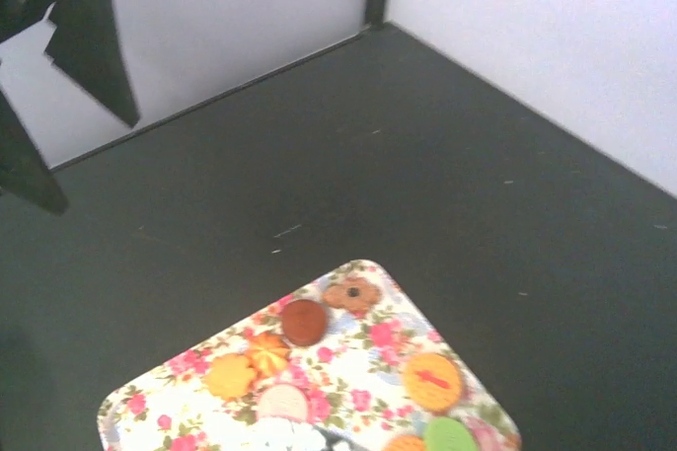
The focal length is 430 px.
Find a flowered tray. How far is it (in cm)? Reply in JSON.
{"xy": [156, 413], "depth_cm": 37.6}
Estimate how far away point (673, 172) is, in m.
0.480
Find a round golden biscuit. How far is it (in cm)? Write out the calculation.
Position in the image: (432, 380)
Endpoints: (417, 402), (448, 359)
Apparent span = sqrt((448 - 417)^2 + (402 - 359)^2) = 53 px
True span ≈ 4.7 cm
Distance = focal length * true span / apparent span = 430 * 4.7 / 53 = 38.1 cm
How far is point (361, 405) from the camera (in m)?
0.366
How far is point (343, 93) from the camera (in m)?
0.621
